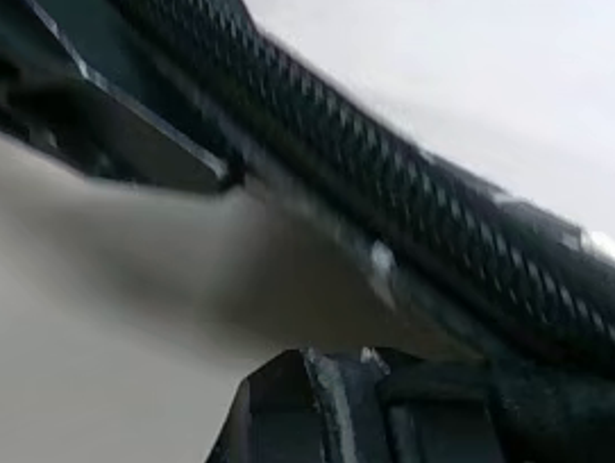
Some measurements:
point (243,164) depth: 10cm
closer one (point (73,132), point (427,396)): point (427,396)
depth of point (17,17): 10cm
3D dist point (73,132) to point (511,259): 6cm
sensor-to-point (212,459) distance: 7cm
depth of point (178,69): 10cm
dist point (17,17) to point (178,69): 2cm
